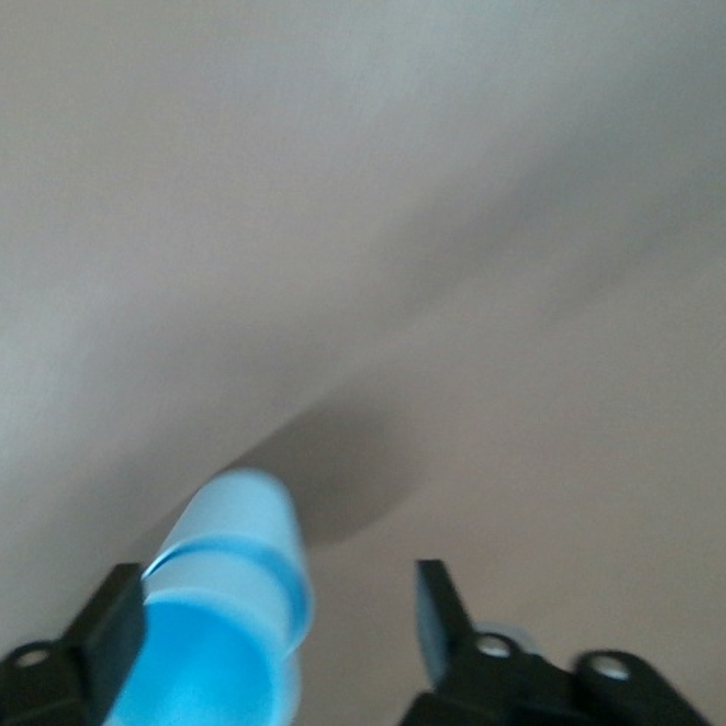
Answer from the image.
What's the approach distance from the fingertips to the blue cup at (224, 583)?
2.1 centimeters.
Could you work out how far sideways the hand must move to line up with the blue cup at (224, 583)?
2.0 centimeters to the left.
